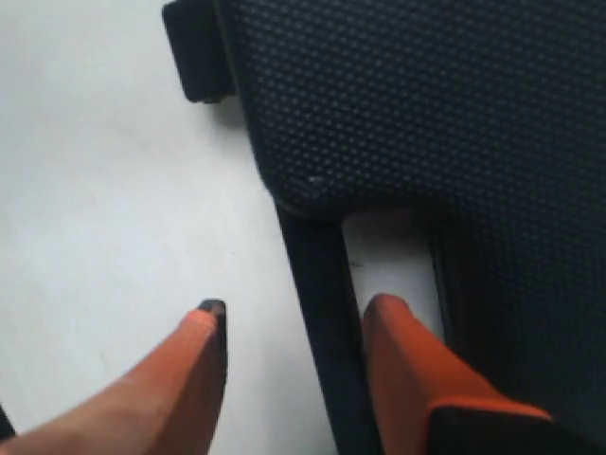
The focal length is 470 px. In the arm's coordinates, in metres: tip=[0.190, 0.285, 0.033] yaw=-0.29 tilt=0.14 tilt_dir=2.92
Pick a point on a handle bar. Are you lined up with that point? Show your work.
Handle bar: at (312, 257)
Spot straight below the gripper: (301, 324)
Gap right in the picture ≈ 0.003 m
Gap up in the picture ≈ 0.020 m
Picture right, in the arm's axes = (cos(yaw), sin(yaw)) = (cos(-0.29), sin(-0.29)) = (0.958, -0.286)
Picture up, in the arm's axes = (-sin(yaw), cos(yaw)) = (0.286, 0.958)
Move = gap right · picture right + gap up · picture up = 0.003 · (0.958, -0.286) + 0.020 · (0.286, 0.958) = (0.009, 0.018) m
Goal = tip + move = (0.190, 0.285) + (0.009, 0.018) = (0.199, 0.303) m
Length of the move = √(0.009² + 0.018²) = 0.02012 m
Lined up (within 0.02 m)? 0.02012 ≥ 0.02, so no
